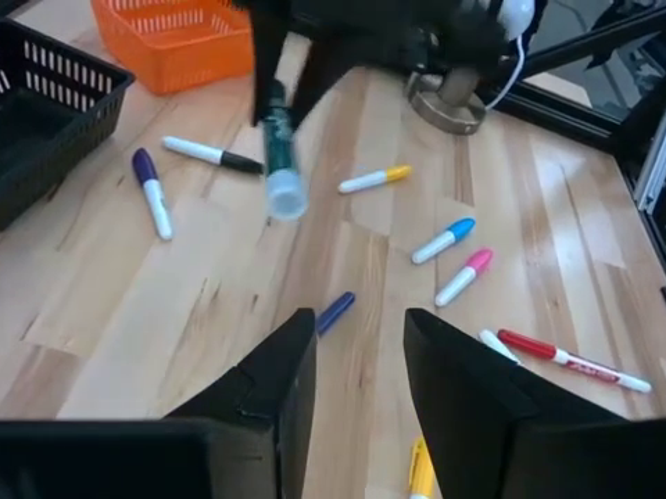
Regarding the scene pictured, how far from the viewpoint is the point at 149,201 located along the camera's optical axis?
0.33 meters

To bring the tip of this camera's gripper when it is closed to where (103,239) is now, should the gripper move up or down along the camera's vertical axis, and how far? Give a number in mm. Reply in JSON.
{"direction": "up", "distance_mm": 27}

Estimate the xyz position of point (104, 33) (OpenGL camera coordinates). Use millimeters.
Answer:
(-212, 200, -410)

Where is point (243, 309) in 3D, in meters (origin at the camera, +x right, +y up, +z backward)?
(-0.061, -0.041, -0.306)

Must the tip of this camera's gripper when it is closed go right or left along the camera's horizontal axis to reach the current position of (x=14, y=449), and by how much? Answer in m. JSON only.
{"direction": "left", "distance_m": 0.033}

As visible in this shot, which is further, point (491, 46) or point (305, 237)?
point (305, 237)

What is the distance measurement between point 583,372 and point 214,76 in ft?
1.40

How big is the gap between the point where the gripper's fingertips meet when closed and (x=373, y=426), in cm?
19.7

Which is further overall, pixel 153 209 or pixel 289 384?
pixel 153 209

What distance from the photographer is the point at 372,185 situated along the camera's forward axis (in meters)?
0.42

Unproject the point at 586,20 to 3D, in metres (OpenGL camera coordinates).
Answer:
(1.911, 1.733, -3.413)

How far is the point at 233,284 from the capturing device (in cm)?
31.5

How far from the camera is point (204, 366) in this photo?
10.74 inches

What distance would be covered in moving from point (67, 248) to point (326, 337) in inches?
7.23

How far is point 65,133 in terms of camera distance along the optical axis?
0.29m

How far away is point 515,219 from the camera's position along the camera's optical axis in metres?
0.47

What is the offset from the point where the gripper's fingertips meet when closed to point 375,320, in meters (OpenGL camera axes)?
(0.024, -0.033, -0.224)

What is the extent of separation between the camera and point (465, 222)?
1.382 feet

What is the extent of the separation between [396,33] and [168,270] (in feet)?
0.68

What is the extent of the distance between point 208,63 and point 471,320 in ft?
1.09

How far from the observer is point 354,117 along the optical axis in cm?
49.1

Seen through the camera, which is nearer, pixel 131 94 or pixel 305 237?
pixel 305 237

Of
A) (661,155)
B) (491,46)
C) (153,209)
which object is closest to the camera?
(491,46)

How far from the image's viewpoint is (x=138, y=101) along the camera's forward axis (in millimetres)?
400

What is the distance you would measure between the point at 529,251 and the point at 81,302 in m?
0.39

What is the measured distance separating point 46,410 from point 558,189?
536 mm

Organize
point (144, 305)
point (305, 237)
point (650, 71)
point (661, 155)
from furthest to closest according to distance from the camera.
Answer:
point (650, 71) > point (661, 155) > point (305, 237) > point (144, 305)
